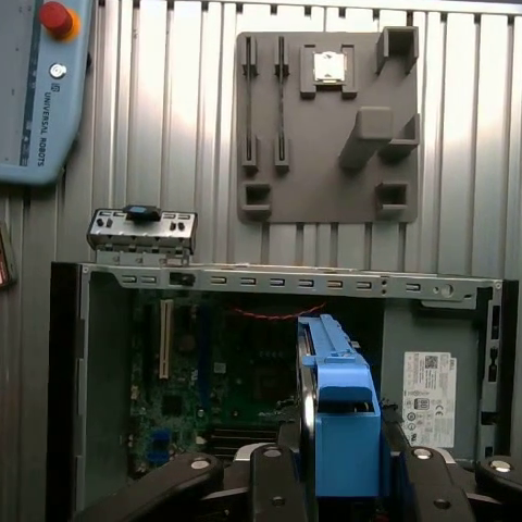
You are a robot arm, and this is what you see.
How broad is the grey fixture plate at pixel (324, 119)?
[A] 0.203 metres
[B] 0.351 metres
A
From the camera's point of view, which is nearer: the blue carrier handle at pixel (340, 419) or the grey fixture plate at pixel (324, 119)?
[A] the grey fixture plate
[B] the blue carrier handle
B
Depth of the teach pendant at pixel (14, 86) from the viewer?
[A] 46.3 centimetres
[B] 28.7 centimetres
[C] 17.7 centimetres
A
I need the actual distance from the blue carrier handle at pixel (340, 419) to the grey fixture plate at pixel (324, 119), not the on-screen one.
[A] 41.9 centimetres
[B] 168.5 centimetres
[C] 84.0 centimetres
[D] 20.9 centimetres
A
